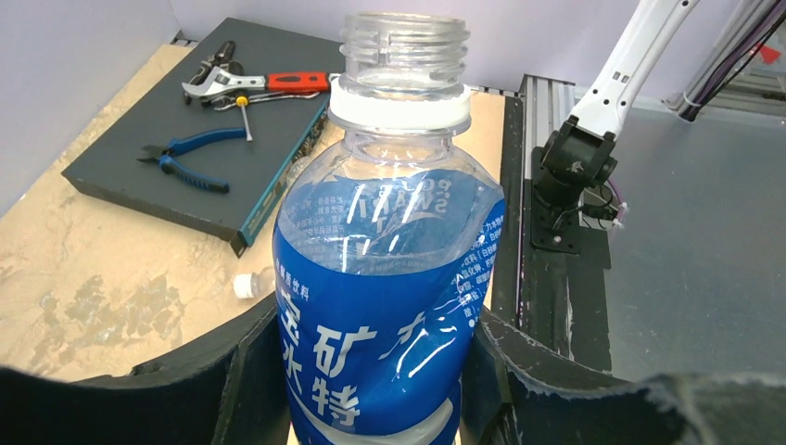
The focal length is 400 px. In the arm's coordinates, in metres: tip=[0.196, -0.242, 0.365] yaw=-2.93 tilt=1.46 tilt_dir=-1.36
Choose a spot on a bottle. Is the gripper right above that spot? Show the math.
Bottle: at (388, 222)
Spot straight below the gripper: (378, 290)
Offset right in the picture ≈ 0.004 m
Offset up in the picture ≈ -0.018 m (measured parallel to the ground, though from here the point appears above the landing spot)
Picture right, in the arm's axes = (cos(yaw), sin(yaw)) = (cos(-2.93), sin(-2.93)) = (-0.978, -0.210)
Picture up, in the arm's axes = (-sin(yaw), cos(yaw)) = (0.210, -0.978)
Move = offset right × picture right + offset up × picture up = 0.004 × (-0.978, -0.210) + (-0.018) × (0.210, -0.978) = (-0.008, 0.017) m
Target = tip + move = (0.196, -0.242) + (-0.008, 0.017) = (0.188, -0.225) m
Length of the move = √((-0.008)² + 0.017²) = 0.019 m
Lined up (within 0.02 m)? 0.019 < 0.02, so yes
